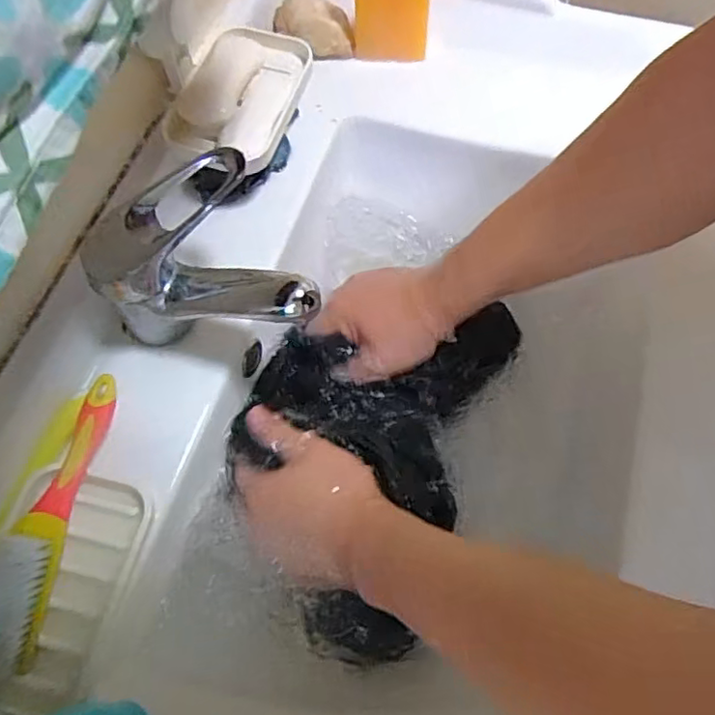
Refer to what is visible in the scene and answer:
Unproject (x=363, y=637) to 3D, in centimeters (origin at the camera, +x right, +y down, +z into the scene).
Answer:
(0.5, 18.9, 43.0)

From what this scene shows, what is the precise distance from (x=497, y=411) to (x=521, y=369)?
4.4 centimetres

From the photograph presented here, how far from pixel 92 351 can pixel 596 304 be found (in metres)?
0.402

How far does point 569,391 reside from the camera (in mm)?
518

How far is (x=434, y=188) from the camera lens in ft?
1.862

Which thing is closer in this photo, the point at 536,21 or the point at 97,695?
the point at 97,695

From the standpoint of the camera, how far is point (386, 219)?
582 millimetres

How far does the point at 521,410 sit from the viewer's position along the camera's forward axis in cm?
52.5

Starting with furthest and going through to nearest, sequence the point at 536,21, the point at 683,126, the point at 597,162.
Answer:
the point at 536,21 → the point at 597,162 → the point at 683,126

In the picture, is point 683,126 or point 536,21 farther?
point 536,21

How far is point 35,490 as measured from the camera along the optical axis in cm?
38.6

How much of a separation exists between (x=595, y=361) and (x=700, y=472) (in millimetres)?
118

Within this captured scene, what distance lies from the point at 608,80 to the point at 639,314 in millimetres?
241

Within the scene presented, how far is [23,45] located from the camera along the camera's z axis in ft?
0.443

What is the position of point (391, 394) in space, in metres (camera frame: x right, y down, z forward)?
(0.028, 0.029, 0.499)

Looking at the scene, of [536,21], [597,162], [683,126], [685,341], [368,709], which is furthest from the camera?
[536,21]

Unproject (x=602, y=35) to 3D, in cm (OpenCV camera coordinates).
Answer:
(22.9, -30.1, 55.2)

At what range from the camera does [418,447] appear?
51.6 centimetres

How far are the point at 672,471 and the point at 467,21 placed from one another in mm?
425

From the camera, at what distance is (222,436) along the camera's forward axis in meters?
0.461

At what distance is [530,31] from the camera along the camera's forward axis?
0.555m

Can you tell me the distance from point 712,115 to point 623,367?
0.235 metres

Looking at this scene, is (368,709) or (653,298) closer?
(368,709)
